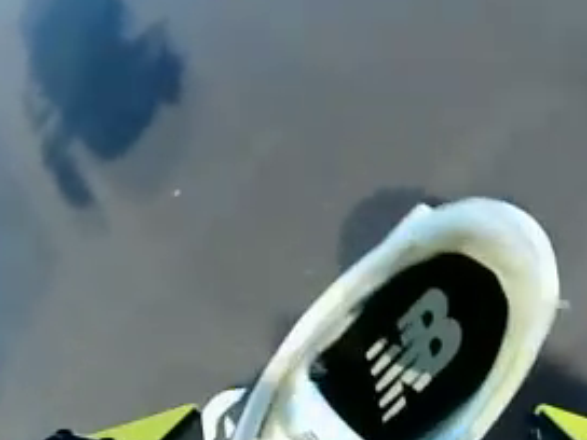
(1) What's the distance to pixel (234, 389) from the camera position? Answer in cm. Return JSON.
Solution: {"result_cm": 25.0}
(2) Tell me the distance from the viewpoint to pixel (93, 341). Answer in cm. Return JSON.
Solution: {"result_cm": 28.4}
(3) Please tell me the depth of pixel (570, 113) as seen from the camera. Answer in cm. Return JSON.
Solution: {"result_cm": 21.7}
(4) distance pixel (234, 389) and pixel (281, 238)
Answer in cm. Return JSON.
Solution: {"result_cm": 9.1}
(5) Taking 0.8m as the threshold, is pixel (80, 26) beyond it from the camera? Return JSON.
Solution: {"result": false}
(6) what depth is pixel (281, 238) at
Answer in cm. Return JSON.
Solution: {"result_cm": 25.5}
